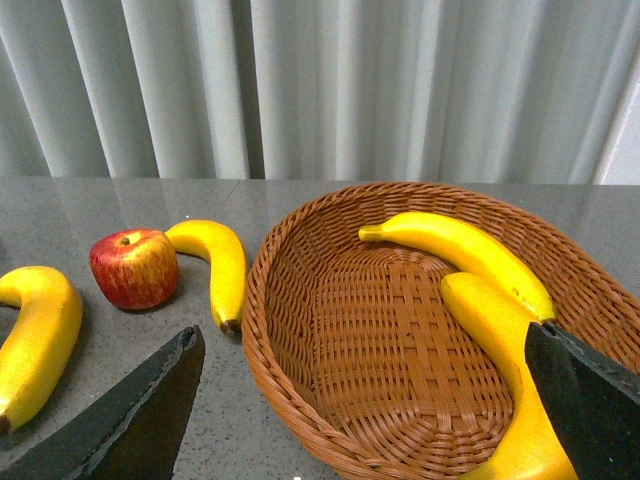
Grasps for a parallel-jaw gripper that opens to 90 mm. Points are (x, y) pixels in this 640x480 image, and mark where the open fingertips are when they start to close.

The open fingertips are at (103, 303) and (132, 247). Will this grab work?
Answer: Yes

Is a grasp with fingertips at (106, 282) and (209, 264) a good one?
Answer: No

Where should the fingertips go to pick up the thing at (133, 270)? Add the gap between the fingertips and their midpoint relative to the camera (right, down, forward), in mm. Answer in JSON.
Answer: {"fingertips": [[82, 282], [188, 260]], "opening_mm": 89, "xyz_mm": [-164, 23, 354]}

